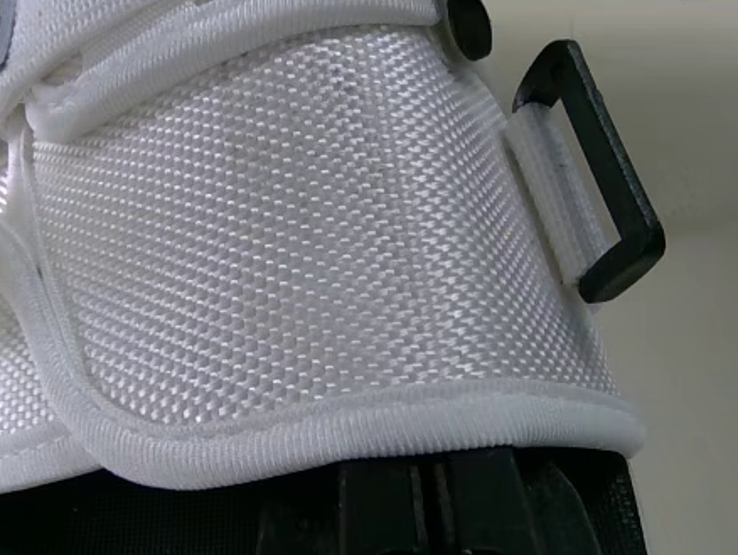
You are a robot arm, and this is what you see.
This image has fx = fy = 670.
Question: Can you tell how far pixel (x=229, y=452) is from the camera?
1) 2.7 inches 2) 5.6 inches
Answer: 1)

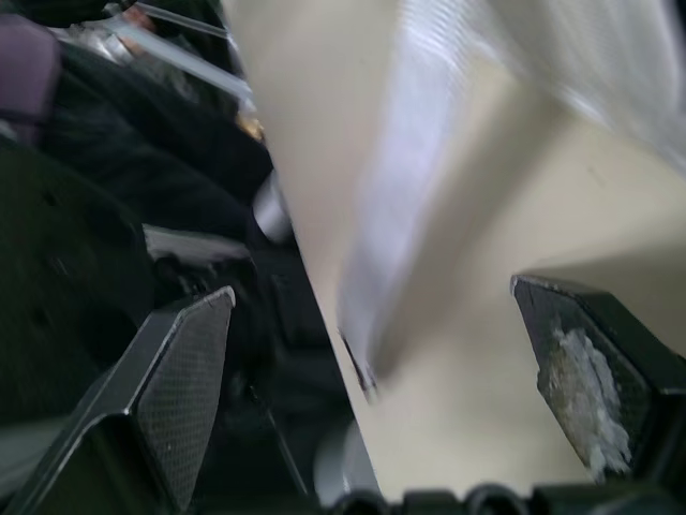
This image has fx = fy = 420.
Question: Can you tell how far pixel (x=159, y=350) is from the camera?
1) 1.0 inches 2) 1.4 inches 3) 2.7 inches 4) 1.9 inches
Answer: 3)

